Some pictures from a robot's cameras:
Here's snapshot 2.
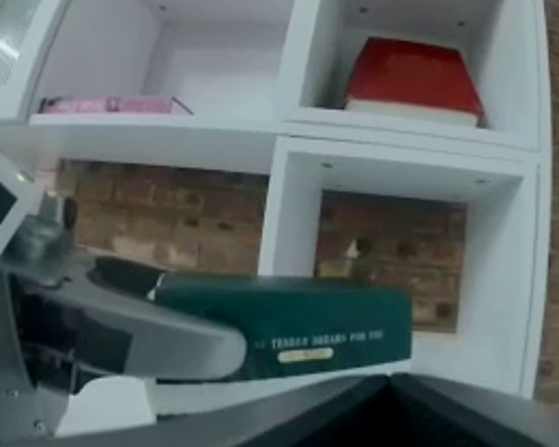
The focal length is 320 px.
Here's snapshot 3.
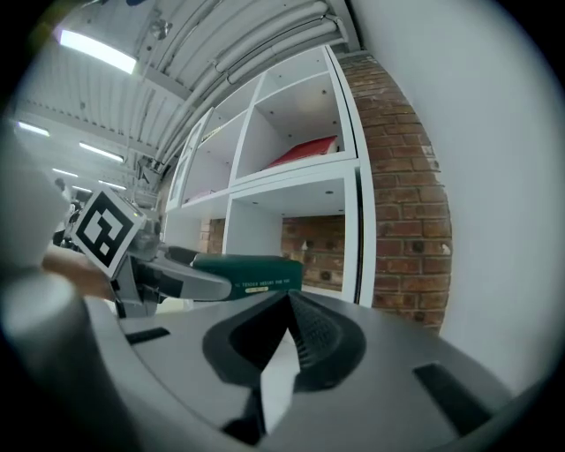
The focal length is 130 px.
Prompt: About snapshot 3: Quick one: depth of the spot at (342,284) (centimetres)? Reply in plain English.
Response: 43 cm.

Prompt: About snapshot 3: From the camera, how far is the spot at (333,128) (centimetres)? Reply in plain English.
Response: Approximately 42 cm.

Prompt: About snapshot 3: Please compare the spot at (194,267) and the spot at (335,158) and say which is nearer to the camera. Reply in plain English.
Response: I'd say the spot at (194,267).

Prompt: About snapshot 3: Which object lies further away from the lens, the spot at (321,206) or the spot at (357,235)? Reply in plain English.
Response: I'd go with the spot at (321,206).

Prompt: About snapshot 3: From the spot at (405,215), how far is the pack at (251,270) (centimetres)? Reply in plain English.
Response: Close to 49 cm.

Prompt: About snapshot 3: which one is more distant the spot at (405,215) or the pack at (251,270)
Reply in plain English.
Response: That would be the spot at (405,215).

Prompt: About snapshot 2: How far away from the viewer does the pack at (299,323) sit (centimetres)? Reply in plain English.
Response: 18 cm from the camera.

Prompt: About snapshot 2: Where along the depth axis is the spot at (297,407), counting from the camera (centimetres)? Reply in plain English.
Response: 8 cm, roughly.

